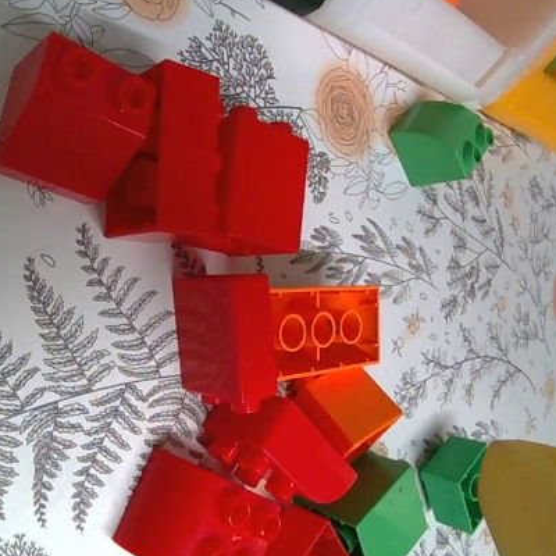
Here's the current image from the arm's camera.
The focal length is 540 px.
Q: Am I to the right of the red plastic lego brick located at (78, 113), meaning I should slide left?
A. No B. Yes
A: B
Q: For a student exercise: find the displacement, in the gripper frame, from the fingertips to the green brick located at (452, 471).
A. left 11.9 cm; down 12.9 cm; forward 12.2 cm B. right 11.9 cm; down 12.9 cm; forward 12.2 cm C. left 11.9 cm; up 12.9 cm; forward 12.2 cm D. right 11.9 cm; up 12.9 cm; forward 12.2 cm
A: B
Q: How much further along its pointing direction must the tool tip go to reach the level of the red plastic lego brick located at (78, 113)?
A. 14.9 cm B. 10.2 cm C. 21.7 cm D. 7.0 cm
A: D
